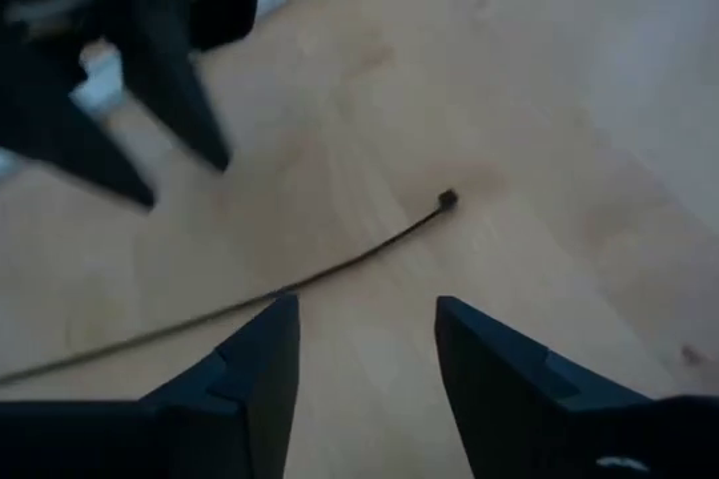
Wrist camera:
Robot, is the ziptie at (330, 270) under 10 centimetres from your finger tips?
Yes.

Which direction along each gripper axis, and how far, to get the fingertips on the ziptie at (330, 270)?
Left 0.7 centimetres, then down 2.3 centimetres, then forward 7.7 centimetres.

